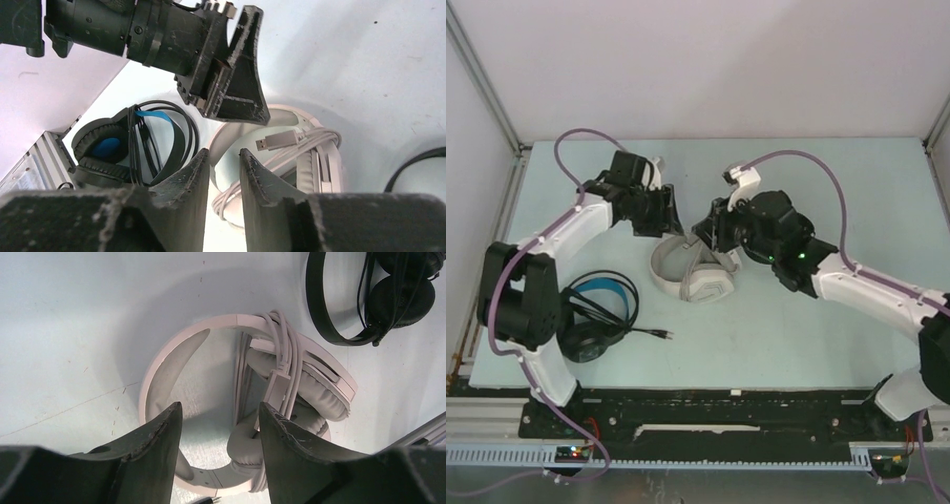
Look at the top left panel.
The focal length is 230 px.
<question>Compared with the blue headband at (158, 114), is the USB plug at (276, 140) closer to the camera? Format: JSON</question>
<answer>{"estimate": true}</answer>
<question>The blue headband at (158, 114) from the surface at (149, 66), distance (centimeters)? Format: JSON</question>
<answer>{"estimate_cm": 23.5}</answer>
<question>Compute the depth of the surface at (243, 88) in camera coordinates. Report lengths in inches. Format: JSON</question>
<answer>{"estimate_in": 8.6}</answer>
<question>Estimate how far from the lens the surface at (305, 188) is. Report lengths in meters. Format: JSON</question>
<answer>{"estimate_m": 0.224}</answer>
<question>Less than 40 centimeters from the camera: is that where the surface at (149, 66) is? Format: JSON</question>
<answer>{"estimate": true}</answer>
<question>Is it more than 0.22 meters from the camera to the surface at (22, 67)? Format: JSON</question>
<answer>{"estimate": true}</answer>
